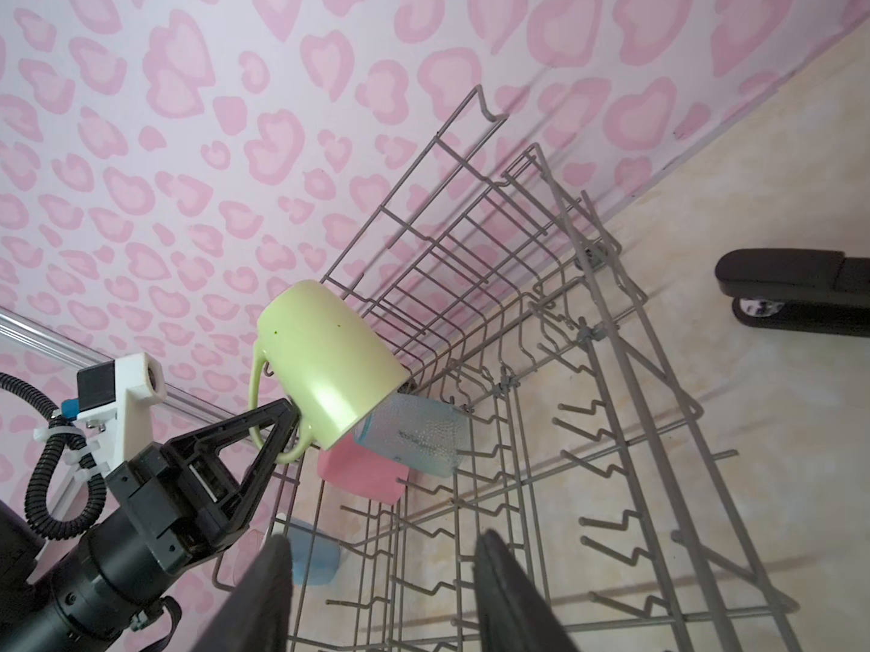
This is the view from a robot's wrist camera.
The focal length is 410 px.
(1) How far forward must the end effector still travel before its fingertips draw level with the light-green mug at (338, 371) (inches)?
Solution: Roughly 6.8 in ahead of the tips.
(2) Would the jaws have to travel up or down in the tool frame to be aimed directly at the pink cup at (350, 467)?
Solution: In the tool frame, pointing straight at the pink cup at (350, 467) requires the gripper to move down.
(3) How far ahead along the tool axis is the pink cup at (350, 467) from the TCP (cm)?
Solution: 30.6 cm or so.
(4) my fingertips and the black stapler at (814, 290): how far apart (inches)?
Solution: 13.0 in in a straight line.
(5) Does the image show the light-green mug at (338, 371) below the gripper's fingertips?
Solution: Nope.
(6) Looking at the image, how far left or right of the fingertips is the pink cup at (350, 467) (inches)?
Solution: Roughly 1.1 in to the left.
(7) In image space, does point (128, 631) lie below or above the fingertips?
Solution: In the photo, point (128, 631) is below the fingertips.
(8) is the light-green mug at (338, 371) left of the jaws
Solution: Yep
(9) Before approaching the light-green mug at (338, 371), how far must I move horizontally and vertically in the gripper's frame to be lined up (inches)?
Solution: The gripper should go 0.9 in to the left and 2.5 in down.
